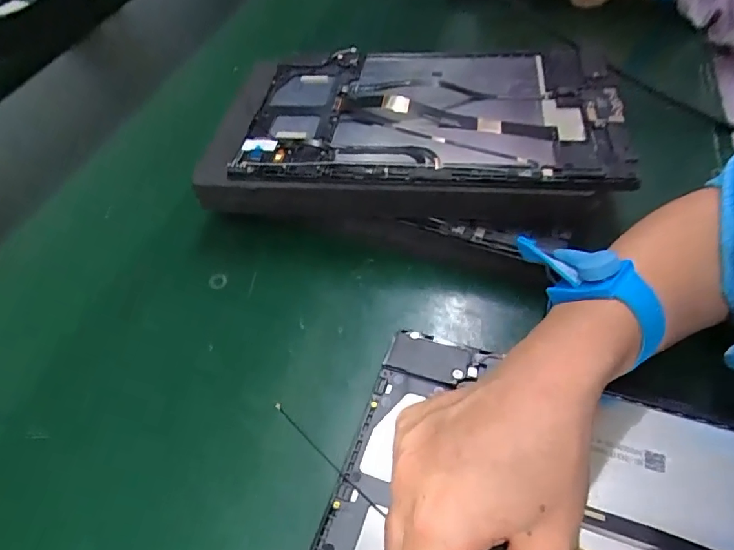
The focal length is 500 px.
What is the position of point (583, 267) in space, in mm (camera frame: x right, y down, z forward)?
(92, -3, 215)

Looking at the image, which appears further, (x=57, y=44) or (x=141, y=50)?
(x=141, y=50)

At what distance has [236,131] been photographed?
350 mm

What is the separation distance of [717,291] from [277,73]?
1.044 ft

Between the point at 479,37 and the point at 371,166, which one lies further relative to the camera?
the point at 479,37

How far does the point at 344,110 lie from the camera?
0.34 meters

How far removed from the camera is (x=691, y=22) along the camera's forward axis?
470mm

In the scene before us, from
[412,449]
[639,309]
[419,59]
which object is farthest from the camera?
[419,59]

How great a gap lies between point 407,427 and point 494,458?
1.60 inches

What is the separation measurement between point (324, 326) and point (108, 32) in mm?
1408

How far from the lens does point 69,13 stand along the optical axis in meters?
0.71

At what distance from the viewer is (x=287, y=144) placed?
323 millimetres

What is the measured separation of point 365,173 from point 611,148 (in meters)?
0.15

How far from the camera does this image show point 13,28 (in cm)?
64.6

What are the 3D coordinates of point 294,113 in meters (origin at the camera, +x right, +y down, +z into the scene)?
(-0.050, -0.111, 0.347)

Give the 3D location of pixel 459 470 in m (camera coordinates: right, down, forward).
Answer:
(0.030, 0.063, 0.163)

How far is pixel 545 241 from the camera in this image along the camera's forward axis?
29.2cm

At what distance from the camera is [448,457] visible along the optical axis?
169mm

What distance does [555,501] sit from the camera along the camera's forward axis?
159mm

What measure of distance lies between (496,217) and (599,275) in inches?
3.84

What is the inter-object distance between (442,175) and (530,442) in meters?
0.17

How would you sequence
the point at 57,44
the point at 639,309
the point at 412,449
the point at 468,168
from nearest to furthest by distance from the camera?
the point at 412,449, the point at 639,309, the point at 468,168, the point at 57,44

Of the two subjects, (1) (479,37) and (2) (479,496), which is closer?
(2) (479,496)
